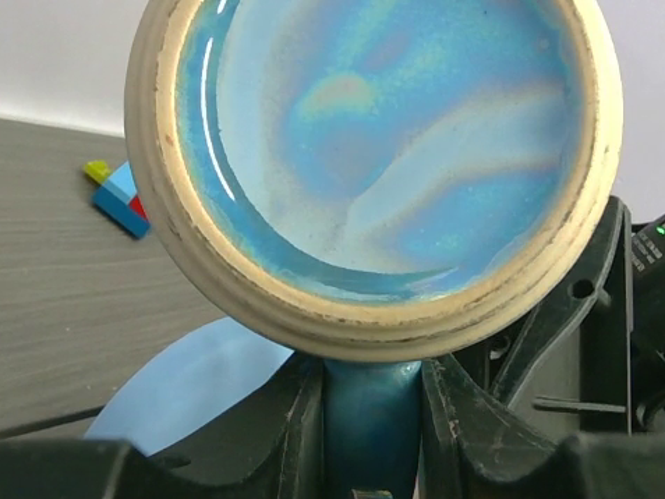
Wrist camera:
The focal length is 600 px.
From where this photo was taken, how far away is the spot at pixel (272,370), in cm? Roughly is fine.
roughly 35 cm

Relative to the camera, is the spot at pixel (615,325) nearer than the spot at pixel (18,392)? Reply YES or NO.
YES

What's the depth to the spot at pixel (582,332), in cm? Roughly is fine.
roughly 21 cm

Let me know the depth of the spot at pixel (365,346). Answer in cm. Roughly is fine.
roughly 9 cm

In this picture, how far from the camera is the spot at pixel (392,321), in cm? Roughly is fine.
roughly 9 cm

